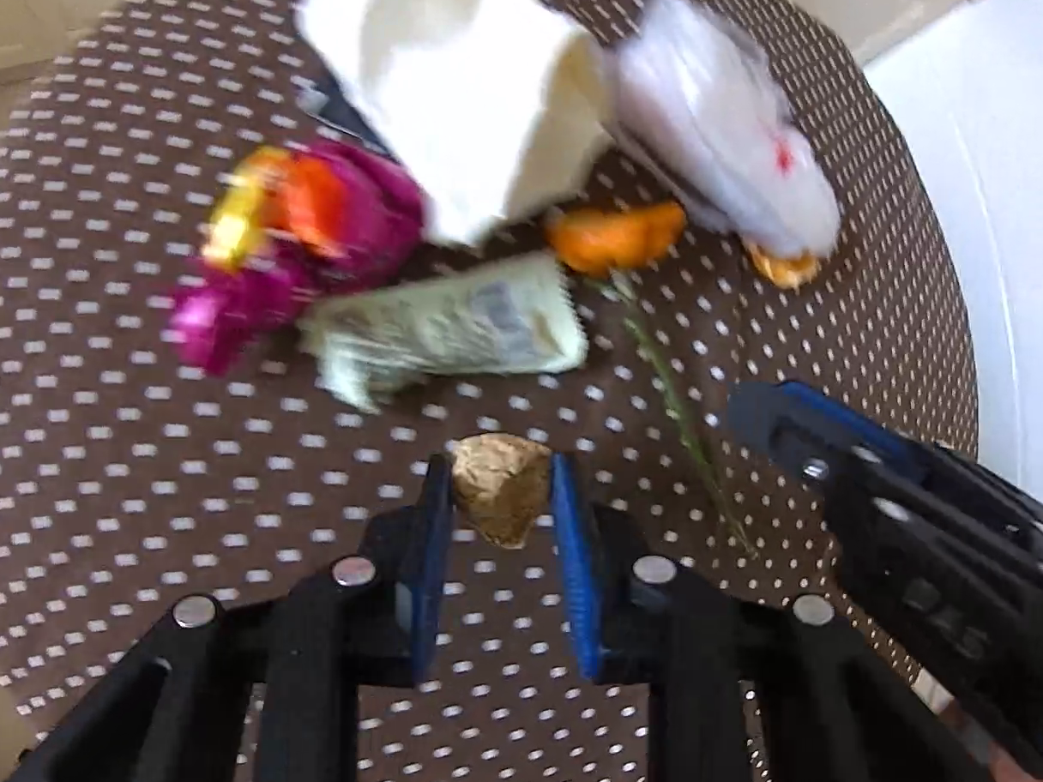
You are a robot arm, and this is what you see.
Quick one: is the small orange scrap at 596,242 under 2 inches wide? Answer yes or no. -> Yes
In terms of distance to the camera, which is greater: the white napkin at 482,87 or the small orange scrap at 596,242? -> The small orange scrap
